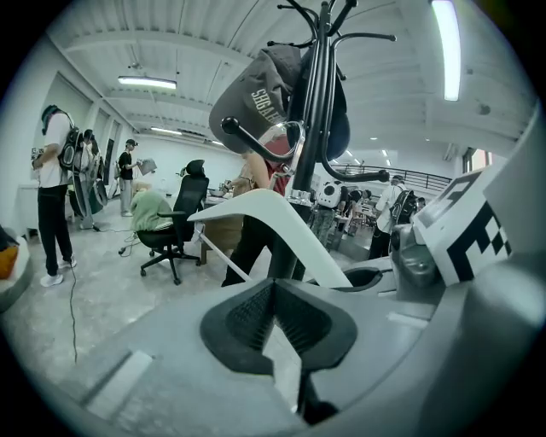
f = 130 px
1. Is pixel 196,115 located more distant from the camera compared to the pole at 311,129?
yes
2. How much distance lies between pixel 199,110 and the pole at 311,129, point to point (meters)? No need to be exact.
4.06 meters
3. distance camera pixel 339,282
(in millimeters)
107 millimeters
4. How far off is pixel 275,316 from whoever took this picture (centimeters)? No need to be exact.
10 centimeters
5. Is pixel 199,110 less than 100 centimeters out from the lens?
no
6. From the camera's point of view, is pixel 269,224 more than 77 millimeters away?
yes
